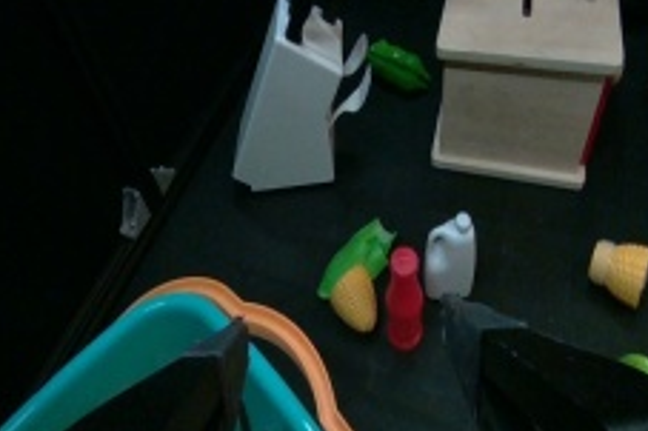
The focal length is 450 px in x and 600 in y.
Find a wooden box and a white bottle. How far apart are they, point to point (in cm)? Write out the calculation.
Wooden box: pixel (532, 44), depth ≈ 34.7 cm
White bottle: pixel (449, 264), depth ≈ 32.5 cm
Gap in the image plane ≈ 14.7 cm
Depth gap = 34.7 − 32.5 = 2.2 cm
Distance = √(gap in the image plane² + depth gap²) = √(14.7² + 2.2²) = 14.9 cm
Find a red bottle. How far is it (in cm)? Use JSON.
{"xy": [403, 295], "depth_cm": 29.6}
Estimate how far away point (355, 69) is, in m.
0.393
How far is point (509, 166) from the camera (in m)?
0.405
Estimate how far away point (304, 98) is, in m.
0.367
